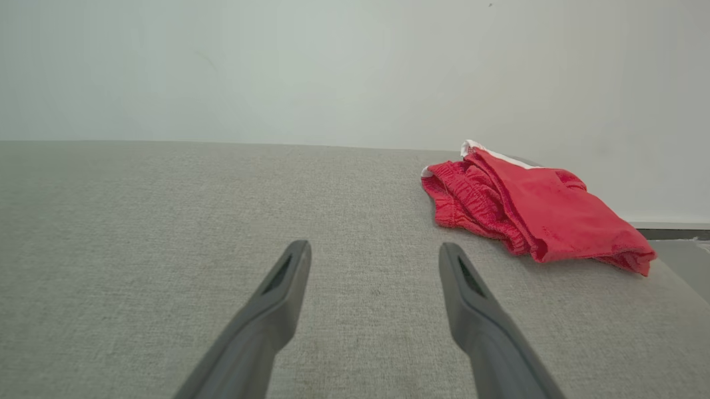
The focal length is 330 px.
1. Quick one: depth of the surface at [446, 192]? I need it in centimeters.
30.2
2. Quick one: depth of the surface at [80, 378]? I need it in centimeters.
16.7
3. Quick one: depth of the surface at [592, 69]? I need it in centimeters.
63.8
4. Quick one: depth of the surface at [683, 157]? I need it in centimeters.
72.7
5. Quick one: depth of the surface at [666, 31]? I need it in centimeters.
59.4
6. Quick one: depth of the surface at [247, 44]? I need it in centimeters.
63.3
